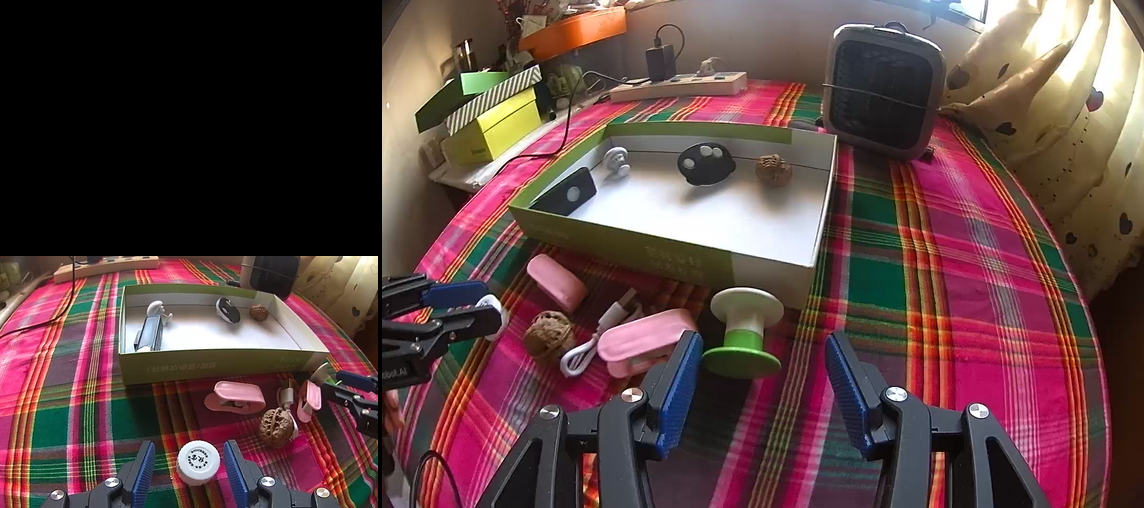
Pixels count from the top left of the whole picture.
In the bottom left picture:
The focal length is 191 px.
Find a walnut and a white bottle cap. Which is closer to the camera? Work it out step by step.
Walnut: at (277, 424), depth ≈ 13.3 cm
White bottle cap: at (198, 462), depth ≈ 11.2 cm
Compare the depths: 11.2 < 13.3
Answer: white bottle cap
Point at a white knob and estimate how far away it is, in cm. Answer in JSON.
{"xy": [158, 310], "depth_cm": 20.7}
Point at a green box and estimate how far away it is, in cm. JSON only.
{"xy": [213, 367], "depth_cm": 16.7}
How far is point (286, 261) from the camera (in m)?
0.264
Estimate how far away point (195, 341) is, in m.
0.209
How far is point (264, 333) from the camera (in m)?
0.245
